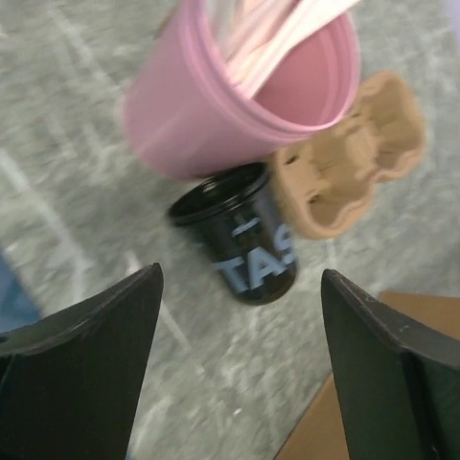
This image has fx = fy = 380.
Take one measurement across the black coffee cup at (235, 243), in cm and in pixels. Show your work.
True size ≈ 10.6 cm
Endpoints: (212, 177), (257, 303)
Apparent size = √((257 - 212)² + (303 - 177)²) = 134 px
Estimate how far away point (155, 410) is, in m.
0.302
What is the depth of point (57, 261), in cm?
27.1
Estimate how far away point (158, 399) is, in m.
0.304
